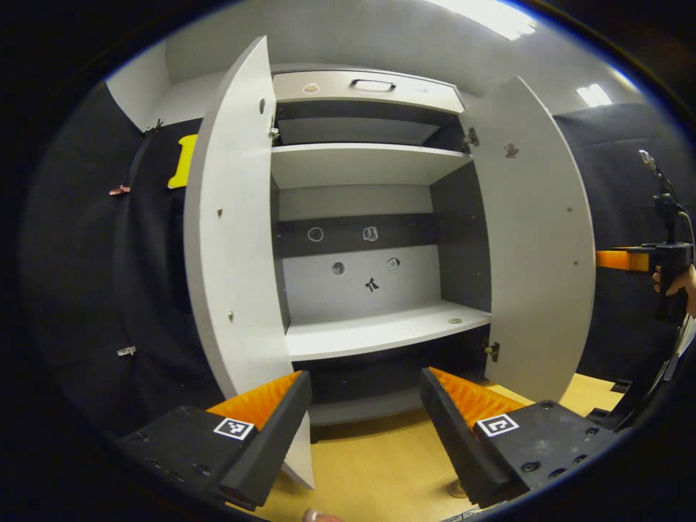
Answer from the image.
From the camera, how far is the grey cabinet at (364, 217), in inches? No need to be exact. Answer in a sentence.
Along the camera's viewing axis, the grey cabinet at (364, 217) is 28 inches out.
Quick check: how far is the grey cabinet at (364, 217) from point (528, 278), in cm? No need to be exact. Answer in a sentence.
Taking depth into account, the grey cabinet at (364, 217) and point (528, 278) are 51 centimetres apart.
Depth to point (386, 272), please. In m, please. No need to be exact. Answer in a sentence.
Point (386, 272) appears at a camera distance of 0.73 metres.
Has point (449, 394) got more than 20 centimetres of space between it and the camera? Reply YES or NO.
NO.
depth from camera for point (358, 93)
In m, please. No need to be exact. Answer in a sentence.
The depth of point (358, 93) is 0.42 metres.
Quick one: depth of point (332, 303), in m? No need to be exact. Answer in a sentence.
In this image, the depth of point (332, 303) is roughly 0.70 metres.
